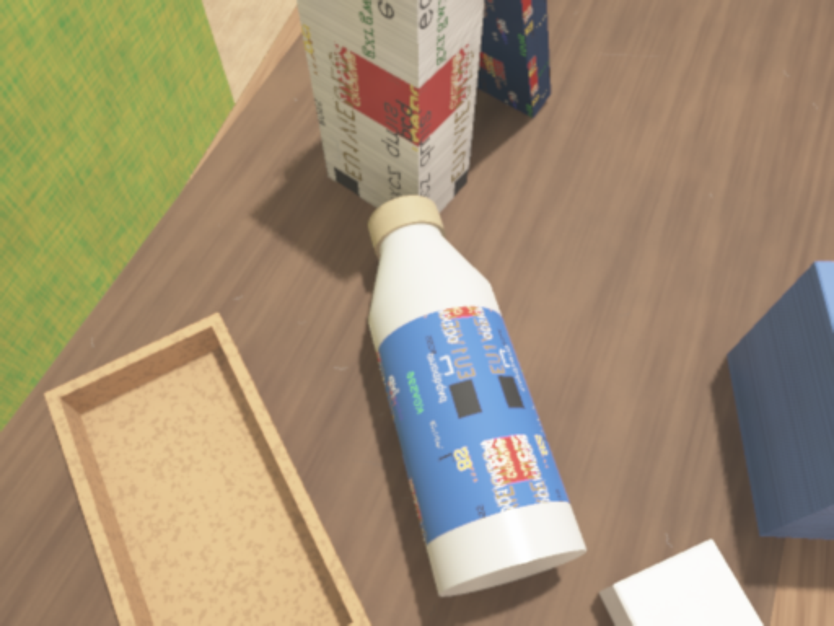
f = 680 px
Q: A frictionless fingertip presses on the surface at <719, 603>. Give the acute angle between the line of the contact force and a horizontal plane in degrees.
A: 90
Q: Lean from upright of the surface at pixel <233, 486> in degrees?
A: 90
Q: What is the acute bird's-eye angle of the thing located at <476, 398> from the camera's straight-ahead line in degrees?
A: 14
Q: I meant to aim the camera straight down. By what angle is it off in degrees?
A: 28
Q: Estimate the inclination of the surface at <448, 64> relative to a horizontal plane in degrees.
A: 90
